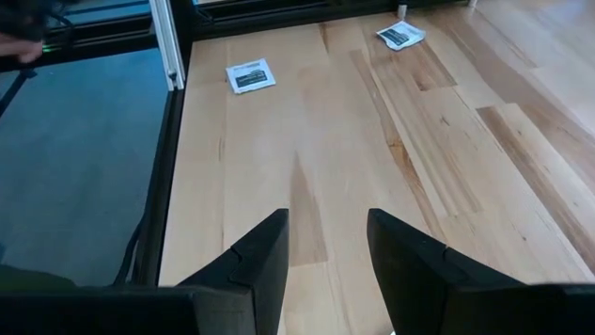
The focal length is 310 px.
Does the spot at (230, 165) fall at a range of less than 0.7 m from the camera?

Yes

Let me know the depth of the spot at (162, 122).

34.2 cm

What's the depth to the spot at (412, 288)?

7.1 cm

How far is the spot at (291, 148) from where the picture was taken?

30.2 cm

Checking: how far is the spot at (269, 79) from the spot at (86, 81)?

24.8 cm

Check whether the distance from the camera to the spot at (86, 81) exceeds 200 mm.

Yes

